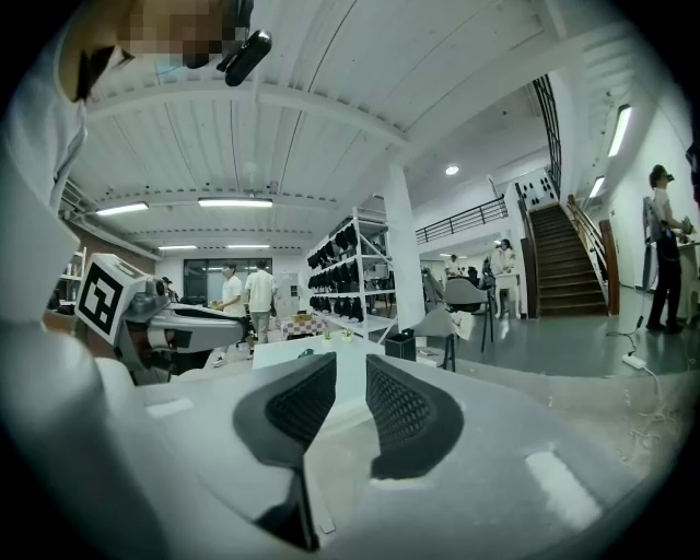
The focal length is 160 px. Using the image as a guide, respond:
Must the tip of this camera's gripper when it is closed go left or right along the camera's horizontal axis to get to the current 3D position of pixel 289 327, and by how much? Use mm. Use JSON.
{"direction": "left", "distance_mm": 866}

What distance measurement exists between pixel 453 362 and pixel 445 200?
6276mm

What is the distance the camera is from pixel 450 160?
4.381 meters

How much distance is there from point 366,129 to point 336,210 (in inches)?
70.90

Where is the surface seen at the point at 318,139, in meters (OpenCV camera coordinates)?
(-0.372, -1.590, 1.576)

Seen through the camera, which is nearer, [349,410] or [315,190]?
[349,410]

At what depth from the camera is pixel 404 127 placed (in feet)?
4.670

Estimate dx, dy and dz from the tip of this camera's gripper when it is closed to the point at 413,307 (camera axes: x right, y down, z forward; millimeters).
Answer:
(688, 285, 1605)

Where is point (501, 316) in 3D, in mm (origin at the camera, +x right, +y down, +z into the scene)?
(2608, 693, 2246)

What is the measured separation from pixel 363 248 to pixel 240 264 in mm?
4349

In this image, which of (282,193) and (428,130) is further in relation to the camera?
(282,193)

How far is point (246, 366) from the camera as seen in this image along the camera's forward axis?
7.064 ft

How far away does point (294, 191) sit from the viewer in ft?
8.486

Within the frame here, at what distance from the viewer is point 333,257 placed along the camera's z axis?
2340mm

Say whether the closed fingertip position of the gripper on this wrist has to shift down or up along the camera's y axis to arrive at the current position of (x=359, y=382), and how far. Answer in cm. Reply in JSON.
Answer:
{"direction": "down", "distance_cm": 29.9}

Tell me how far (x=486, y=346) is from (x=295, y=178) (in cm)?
334.1

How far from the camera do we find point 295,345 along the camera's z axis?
2.997 ft

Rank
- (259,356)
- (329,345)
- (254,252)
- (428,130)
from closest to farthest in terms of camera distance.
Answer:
(259,356) < (329,345) < (428,130) < (254,252)

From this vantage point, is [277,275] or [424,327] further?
[277,275]

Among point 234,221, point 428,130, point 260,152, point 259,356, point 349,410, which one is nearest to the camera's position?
point 349,410

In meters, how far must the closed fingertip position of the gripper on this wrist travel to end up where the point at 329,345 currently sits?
0.865

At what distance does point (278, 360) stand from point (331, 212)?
10.494 ft

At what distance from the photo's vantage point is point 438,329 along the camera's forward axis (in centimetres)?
144.4

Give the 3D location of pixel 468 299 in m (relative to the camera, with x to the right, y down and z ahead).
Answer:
(1.174, 0.224, 1.444)

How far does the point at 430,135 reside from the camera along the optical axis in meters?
1.279

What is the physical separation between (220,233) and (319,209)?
298.8cm

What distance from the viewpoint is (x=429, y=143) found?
1.401 meters
